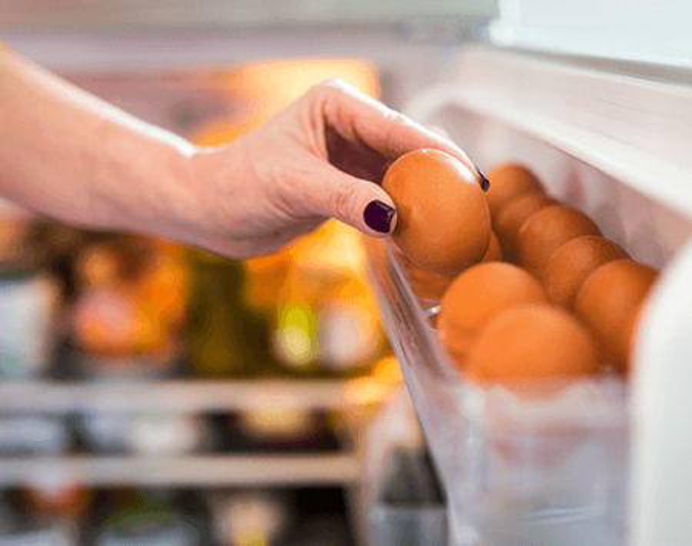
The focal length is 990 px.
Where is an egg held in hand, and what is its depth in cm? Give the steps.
Pixel: (439, 211)
Edges: (411, 153), (463, 269)
Apparent size = sqrt((463 - 411)^2 + (269 - 153)^2) = 127 px
Actual size ≈ 5.1 cm
Distance from the camera = focal length * actual size / apparent size = 990 * 5.1 / 127 = 39.8 cm
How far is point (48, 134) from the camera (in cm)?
54.2
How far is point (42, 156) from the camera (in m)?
0.546
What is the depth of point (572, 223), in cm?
40.3
